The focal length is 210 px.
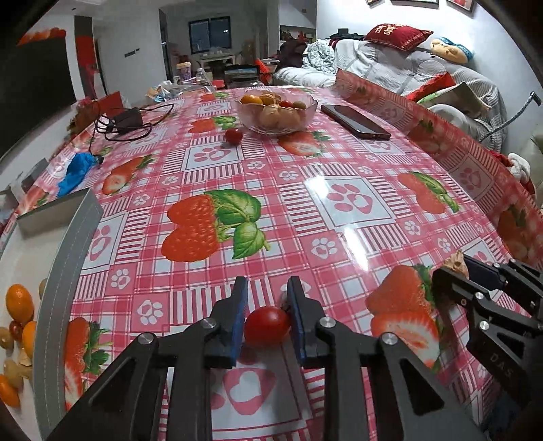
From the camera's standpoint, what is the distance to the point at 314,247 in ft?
0.484

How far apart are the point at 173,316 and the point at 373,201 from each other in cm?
19.3

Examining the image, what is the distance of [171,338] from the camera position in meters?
0.070

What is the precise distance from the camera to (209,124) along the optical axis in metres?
0.318

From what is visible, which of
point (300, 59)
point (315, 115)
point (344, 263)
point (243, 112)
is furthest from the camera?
point (300, 59)

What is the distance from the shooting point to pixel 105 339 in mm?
96

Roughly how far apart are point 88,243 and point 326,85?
1.646 metres

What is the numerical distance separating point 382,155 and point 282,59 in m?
2.570

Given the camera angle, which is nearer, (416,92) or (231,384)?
(231,384)

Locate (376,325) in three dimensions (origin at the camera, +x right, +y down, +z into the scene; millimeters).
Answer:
(68, 58, 106)

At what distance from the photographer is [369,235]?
0.153 metres

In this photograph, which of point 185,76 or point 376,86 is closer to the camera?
point 376,86

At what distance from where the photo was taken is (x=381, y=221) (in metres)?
0.164

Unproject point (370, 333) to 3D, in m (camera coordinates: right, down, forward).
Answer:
(0.063, 0.061, 0.103)

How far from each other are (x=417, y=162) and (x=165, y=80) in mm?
4696

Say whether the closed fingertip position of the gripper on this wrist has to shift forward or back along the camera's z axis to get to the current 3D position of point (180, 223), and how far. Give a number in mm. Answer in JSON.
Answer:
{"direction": "forward", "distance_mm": 35}

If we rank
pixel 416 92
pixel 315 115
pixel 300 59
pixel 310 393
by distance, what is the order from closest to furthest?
pixel 310 393 < pixel 315 115 < pixel 416 92 < pixel 300 59

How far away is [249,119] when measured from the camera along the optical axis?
0.848ft

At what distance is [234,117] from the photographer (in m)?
0.334

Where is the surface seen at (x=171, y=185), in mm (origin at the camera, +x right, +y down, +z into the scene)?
(-101, -50, 203)

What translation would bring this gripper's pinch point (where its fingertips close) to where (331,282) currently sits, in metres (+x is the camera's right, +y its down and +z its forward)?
(0.043, -0.002, -0.002)

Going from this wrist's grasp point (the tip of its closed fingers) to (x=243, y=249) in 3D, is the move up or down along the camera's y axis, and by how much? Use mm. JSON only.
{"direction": "up", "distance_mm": 22}

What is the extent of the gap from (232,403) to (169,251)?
0.376ft

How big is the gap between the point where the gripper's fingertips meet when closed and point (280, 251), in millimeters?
28

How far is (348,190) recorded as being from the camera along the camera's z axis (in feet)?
0.622

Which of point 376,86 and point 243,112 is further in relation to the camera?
point 376,86

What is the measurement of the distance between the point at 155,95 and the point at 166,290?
1054 mm
